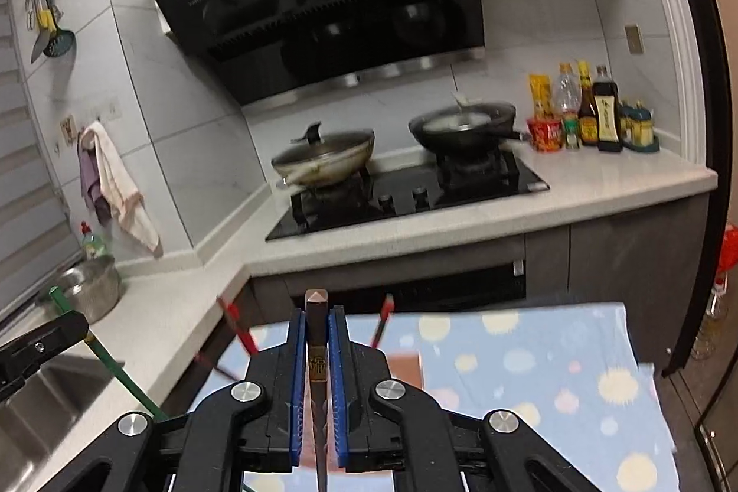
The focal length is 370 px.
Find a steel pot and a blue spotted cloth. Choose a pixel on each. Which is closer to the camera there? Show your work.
Steel pot: at (317, 162), depth ≈ 97.1 cm
Blue spotted cloth: at (563, 367), depth ≈ 39.9 cm
Depths: 39.9 < 97.1
Answer: blue spotted cloth
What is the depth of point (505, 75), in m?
1.092
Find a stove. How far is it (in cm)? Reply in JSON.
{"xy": [445, 183], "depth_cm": 97.8}
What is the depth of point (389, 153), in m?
1.311
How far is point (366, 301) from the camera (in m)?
0.898
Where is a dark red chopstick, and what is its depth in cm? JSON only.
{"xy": [386, 311], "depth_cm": 34.2}
